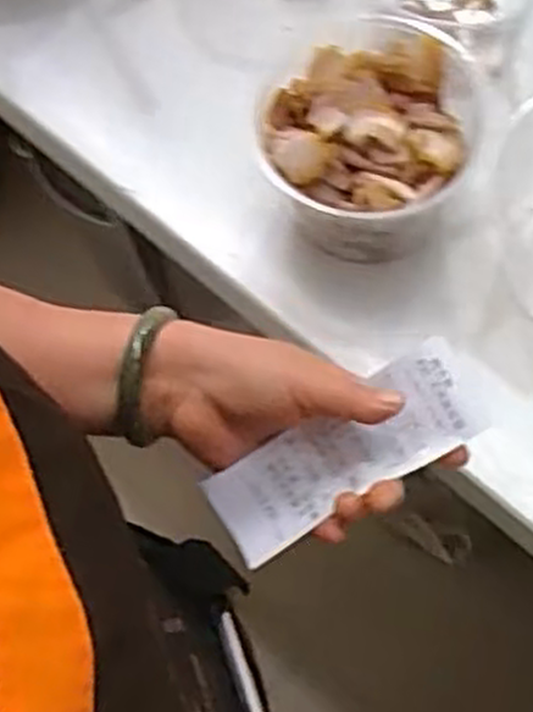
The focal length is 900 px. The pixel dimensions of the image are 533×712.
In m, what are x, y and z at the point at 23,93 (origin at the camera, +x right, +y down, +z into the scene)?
(-0.202, -0.220, 0.771)

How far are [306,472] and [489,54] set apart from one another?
43.2cm

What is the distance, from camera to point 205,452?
47.2cm

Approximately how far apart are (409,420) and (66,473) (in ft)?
0.619

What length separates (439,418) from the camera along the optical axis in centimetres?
46.8

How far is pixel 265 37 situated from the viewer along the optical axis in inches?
31.04

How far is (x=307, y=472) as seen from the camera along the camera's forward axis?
0.482m

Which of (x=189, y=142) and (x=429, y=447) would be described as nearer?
(x=429, y=447)

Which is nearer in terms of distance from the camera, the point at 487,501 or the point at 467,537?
the point at 487,501

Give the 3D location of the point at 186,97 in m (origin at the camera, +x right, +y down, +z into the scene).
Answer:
(-0.066, -0.215, 0.753)

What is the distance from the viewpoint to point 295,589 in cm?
137.4

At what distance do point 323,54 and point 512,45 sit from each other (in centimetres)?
18.8

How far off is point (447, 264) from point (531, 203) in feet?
0.278

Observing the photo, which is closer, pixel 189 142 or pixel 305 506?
pixel 305 506

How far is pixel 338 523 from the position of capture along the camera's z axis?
1.511 ft

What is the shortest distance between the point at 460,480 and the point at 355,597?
2.518 ft

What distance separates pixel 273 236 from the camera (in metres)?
0.703

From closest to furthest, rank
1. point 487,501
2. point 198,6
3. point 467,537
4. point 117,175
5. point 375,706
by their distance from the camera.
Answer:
point 487,501
point 117,175
point 198,6
point 467,537
point 375,706

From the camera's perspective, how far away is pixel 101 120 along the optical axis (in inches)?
29.32

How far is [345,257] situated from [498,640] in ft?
2.539

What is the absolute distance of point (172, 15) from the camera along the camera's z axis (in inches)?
31.92

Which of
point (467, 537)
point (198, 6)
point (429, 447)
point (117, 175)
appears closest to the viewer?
point (429, 447)

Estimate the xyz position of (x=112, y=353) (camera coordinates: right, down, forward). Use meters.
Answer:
(-0.078, -0.001, 0.471)
